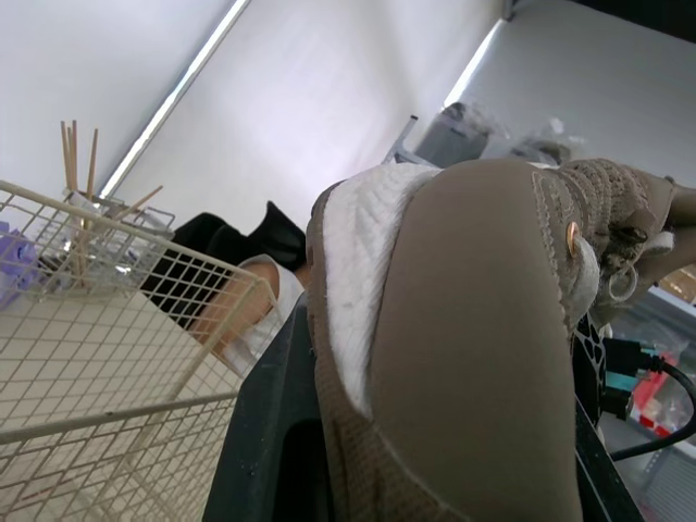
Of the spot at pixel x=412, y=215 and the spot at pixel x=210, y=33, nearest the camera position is the spot at pixel x=412, y=215.
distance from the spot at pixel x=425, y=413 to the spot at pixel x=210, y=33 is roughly 1146 millimeters
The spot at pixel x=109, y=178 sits 953 millimeters from the camera.
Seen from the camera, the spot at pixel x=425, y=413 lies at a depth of 60 millimeters.
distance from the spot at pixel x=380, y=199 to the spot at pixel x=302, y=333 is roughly 29 millimeters
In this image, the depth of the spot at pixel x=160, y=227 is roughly 700 millimeters.
